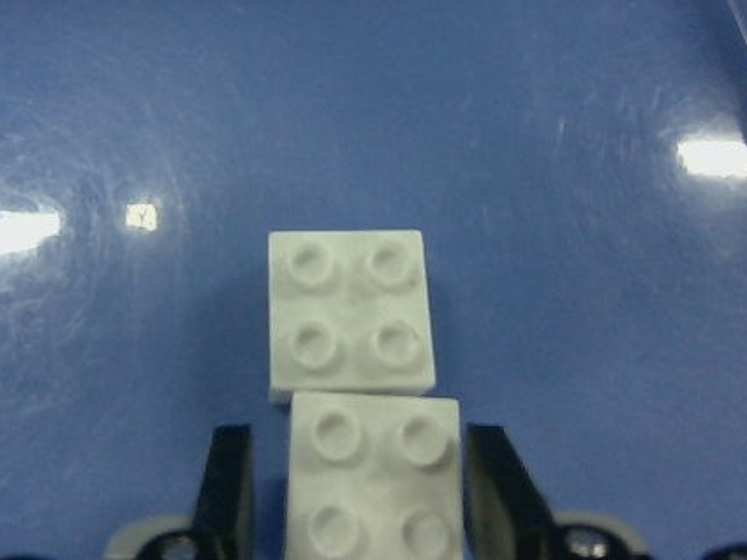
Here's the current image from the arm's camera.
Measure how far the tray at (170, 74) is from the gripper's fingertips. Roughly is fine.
about 0.11 metres
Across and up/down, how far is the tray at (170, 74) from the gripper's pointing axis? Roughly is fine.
left: 0.04 metres, then up: 0.08 metres
